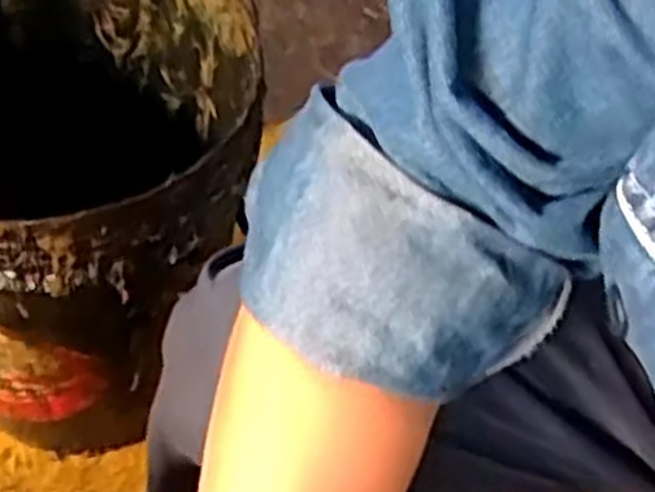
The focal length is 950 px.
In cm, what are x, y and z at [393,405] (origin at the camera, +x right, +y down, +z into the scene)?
(2.2, 5.4, 33.3)

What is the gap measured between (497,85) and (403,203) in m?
0.049

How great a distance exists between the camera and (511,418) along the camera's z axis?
1.393ft

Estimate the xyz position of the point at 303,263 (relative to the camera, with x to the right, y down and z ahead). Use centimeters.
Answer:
(-0.9, 0.6, 32.1)

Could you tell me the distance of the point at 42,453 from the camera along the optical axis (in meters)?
0.787

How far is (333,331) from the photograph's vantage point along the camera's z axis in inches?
12.55

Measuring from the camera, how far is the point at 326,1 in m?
1.144

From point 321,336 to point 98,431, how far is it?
1.681ft

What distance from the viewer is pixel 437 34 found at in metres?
0.284

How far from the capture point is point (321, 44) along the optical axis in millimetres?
1115

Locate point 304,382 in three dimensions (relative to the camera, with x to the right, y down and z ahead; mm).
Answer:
(-8, 46, 327)

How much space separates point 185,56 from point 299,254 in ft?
1.438

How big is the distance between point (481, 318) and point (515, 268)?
20mm

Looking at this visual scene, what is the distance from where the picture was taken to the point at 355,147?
1.048 feet

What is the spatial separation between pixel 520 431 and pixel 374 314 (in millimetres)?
140

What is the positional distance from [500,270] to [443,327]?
0.088 ft

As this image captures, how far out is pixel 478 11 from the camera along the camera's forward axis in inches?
11.86

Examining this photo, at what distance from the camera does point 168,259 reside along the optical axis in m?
0.614
